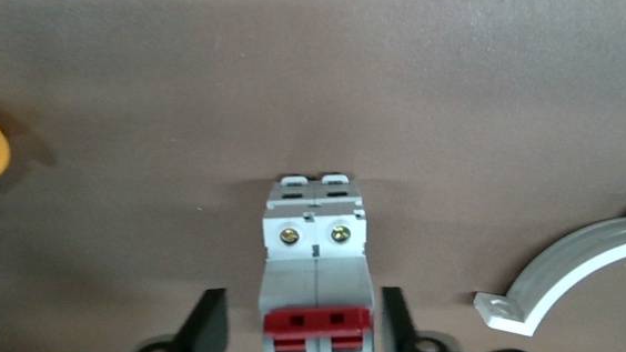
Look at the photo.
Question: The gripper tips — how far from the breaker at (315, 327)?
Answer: approximately 0.037 metres

